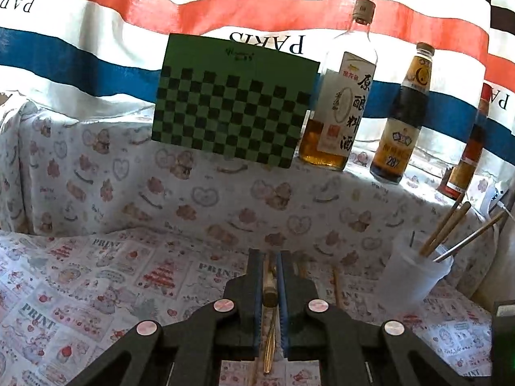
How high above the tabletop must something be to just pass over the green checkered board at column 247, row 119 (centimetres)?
22.8
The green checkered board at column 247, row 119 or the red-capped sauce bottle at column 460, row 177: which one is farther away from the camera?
red-capped sauce bottle
